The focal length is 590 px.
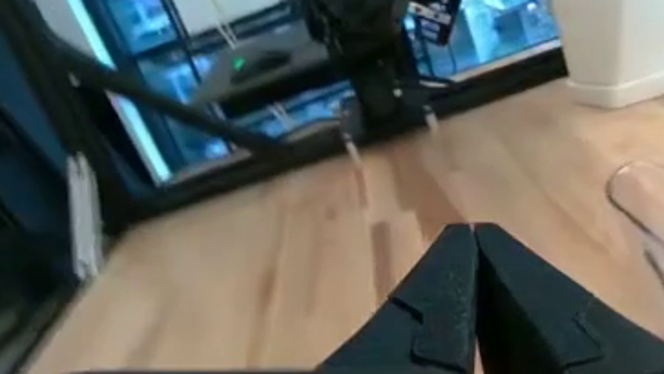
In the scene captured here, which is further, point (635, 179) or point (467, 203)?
point (467, 203)

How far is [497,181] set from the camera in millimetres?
536

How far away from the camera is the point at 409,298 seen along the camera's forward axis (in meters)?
0.075

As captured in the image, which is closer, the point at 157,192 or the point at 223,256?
the point at 223,256

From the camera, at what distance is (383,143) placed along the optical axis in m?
0.745

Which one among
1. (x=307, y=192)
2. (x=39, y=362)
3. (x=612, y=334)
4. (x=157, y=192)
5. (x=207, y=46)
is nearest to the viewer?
(x=612, y=334)

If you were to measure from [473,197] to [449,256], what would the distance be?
45.2 centimetres

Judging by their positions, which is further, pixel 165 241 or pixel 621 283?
pixel 165 241

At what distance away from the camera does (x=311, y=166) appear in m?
0.768

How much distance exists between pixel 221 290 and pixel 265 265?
0.142 ft

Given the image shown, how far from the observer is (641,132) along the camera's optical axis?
0.512 m

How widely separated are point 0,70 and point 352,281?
112.60 inches

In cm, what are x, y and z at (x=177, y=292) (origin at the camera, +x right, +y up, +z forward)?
(-13.9, -9.7, 58.3)

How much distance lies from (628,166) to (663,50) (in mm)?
169

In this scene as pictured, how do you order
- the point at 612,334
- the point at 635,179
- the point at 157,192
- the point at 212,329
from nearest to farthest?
the point at 612,334, the point at 635,179, the point at 212,329, the point at 157,192

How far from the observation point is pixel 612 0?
0.522 meters

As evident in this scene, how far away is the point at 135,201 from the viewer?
0.800 m

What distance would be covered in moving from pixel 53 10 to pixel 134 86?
2.898m

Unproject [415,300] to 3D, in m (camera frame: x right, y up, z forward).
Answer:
(0.011, -0.014, 0.074)

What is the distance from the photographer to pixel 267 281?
0.534 m

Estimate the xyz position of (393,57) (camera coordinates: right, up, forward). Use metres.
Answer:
(0.078, 0.162, 0.728)

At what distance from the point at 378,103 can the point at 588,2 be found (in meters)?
0.289

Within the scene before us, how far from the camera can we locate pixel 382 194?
609 mm
